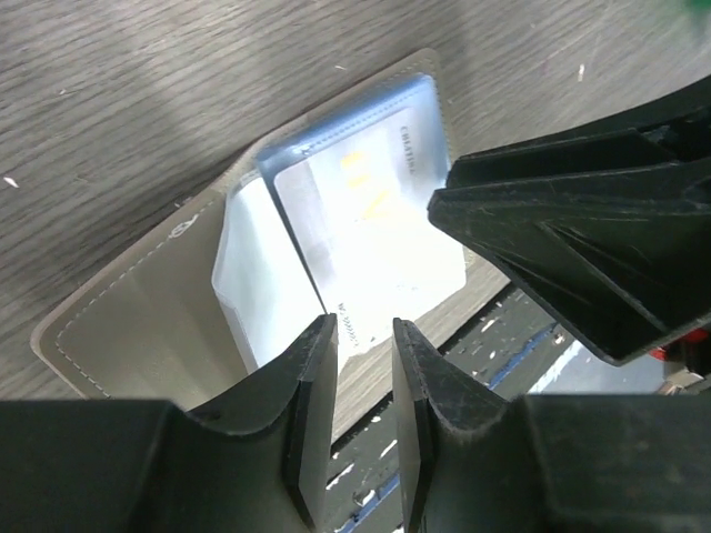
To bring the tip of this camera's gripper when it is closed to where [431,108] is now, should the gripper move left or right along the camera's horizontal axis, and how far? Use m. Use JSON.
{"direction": "right", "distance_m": 0.025}

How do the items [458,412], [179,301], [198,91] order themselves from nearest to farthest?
[458,412], [198,91], [179,301]

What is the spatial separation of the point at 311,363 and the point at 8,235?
0.084 meters

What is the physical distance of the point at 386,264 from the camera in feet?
0.603

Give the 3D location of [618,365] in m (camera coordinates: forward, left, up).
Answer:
(0.150, -0.084, -0.032)

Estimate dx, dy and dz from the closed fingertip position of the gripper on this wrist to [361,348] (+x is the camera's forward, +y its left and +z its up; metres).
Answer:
(0.050, -0.001, -0.015)

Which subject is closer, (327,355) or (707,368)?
(327,355)

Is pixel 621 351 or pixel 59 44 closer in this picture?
pixel 59 44

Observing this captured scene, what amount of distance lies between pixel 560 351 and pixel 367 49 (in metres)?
0.287

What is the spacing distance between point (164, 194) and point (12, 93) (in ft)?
0.137

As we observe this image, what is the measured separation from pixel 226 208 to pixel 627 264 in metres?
0.123

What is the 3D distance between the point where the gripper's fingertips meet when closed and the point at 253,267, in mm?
41

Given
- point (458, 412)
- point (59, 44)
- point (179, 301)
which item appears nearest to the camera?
point (458, 412)

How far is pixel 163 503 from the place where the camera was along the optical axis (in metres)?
0.034

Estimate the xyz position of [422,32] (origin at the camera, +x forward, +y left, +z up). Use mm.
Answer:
(174, -25, 85)

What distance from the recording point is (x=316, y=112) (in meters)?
0.158

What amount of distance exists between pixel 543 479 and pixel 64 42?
13.2 cm

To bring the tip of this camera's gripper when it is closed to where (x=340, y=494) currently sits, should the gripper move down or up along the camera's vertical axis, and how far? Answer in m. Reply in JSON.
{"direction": "down", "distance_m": 0.103}

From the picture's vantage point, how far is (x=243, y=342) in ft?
0.557

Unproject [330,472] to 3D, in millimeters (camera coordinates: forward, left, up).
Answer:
(244, 13, -105)

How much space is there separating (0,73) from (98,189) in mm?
32

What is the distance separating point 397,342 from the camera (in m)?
0.122

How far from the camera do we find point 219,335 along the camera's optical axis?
0.170 meters

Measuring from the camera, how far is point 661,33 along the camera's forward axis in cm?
28.1

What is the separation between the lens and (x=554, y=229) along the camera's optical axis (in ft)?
0.467

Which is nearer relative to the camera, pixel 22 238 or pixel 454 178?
pixel 22 238

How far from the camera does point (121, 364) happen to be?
0.152 metres
